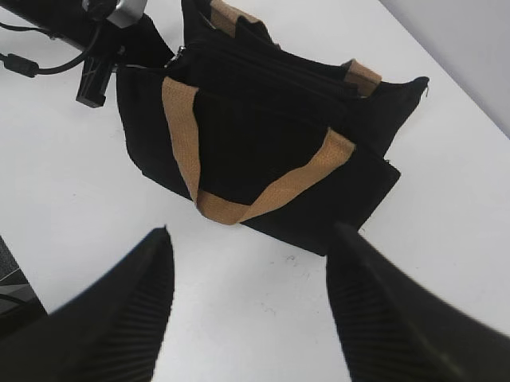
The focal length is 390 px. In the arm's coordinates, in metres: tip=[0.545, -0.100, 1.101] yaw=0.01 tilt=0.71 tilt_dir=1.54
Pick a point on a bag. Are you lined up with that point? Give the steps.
Bag: at (263, 152)
Where the gripper would land, going straight down: (238, 282)
Gap right in the picture ≈ 0.018 m
Gap up in the picture ≈ 0.099 m
Picture right, in the arm's axes = (cos(yaw), sin(yaw)) = (cos(0.01), sin(0.01)) = (1.000, 0.010)
Picture up, in the arm's axes = (-sin(yaw), cos(yaw)) = (-0.010, 1.000)
Move = gap right × picture right + gap up × picture up = 0.018 × (1.000, 0.010) + 0.099 × (-0.010, 1.000) = (0.017, 0.099) m
Goal = tip + move = (0.545, -0.100) + (0.017, 0.099) = (0.562, -0.001) m
Distance to move = √(0.017² + 0.099²) = 0.100 m
Lined up (within 0.02 m)? 0.100 ≥ 0.02, so no
